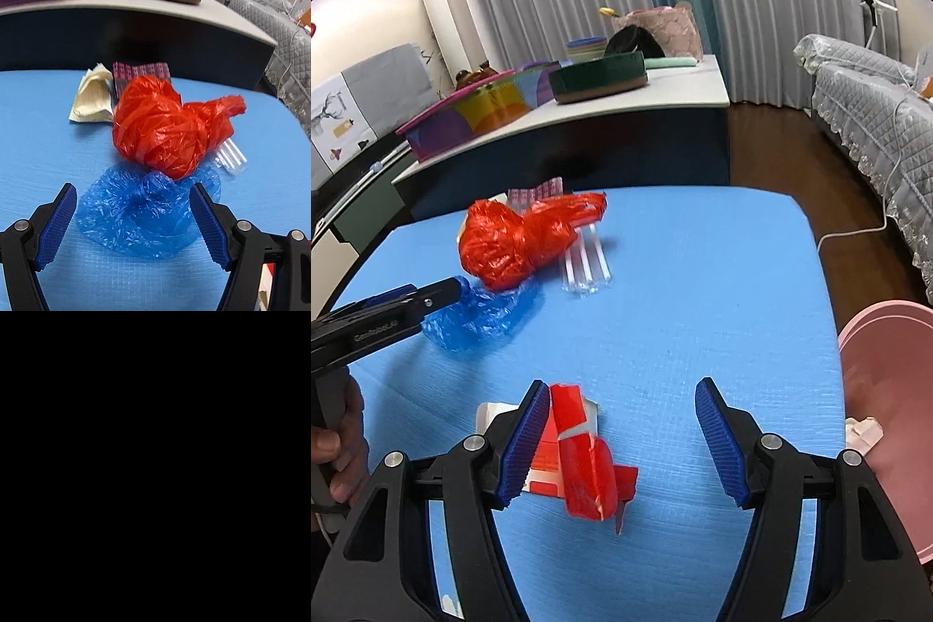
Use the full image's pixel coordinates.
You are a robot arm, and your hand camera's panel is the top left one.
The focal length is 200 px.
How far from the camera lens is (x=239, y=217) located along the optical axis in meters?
0.172

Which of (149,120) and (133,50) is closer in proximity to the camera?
(149,120)

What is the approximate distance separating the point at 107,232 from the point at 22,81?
238 mm

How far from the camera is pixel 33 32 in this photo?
199mm

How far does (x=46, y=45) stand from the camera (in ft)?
0.721

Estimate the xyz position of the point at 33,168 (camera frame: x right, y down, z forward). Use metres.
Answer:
(-0.110, 0.015, 0.159)

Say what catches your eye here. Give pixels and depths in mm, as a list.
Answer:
- crumpled blue plastic bag (143, 212): 129 mm
- red bag (163, 130): 140 mm

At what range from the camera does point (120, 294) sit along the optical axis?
0.119 m

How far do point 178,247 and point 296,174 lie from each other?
193 mm

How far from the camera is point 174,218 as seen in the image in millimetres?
138

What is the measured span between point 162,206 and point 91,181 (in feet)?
0.233

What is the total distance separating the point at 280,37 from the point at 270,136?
2.905 feet

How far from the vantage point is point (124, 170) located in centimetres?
17.2

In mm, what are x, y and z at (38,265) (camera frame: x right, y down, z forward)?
(-43, 44, 58)

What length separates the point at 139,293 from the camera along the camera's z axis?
0.400 ft

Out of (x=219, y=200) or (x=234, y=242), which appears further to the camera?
(x=219, y=200)

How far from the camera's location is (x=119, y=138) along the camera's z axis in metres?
0.151

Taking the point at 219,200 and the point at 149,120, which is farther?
the point at 219,200
